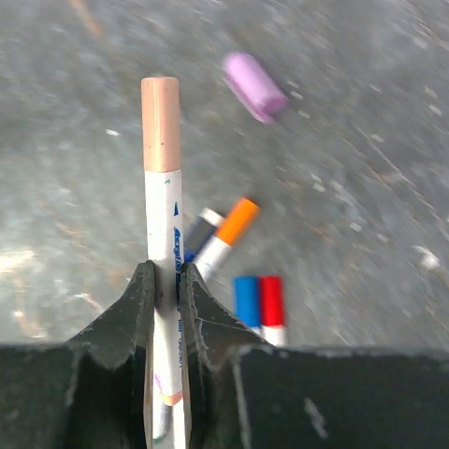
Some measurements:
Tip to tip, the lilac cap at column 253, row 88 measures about 5cm.
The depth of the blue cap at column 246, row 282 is 25cm.
